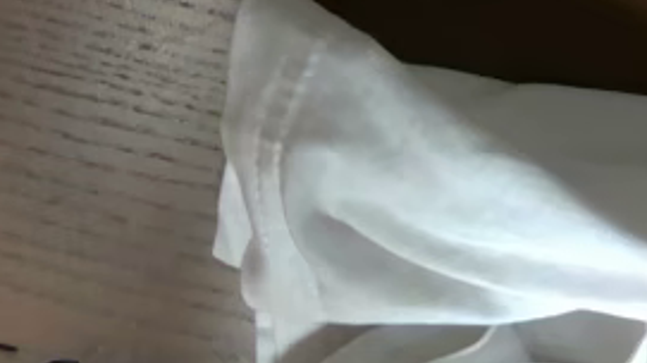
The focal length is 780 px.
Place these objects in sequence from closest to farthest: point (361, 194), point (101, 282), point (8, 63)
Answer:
point (361, 194) < point (8, 63) < point (101, 282)

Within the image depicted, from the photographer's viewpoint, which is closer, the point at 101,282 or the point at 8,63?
the point at 8,63

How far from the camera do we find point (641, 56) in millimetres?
162

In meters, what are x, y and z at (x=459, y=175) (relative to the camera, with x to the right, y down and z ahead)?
(0.025, -0.001, 0.139)

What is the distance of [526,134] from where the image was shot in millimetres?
157

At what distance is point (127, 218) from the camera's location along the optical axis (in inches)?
7.57

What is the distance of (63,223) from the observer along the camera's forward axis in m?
0.19

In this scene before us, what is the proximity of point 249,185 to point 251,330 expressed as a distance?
0.226ft

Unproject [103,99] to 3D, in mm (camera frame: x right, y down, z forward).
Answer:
(-47, -18, 174)

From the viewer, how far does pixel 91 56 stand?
6.62 inches

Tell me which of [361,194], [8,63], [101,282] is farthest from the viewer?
[101,282]

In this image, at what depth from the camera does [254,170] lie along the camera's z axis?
153 millimetres

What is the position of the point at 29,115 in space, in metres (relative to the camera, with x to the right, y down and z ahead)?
(-0.064, -0.015, 0.177)

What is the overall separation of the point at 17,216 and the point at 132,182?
0.03 meters

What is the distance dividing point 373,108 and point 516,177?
2.9 centimetres

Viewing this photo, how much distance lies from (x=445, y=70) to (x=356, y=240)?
40mm

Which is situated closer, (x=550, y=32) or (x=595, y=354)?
(x=550, y=32)

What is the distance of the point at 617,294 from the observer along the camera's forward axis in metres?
0.16

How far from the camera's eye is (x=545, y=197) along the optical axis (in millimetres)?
141

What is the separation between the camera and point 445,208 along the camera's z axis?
0.474ft

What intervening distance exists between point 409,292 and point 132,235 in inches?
2.81

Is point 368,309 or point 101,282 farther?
point 101,282

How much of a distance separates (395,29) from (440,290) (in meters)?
0.06
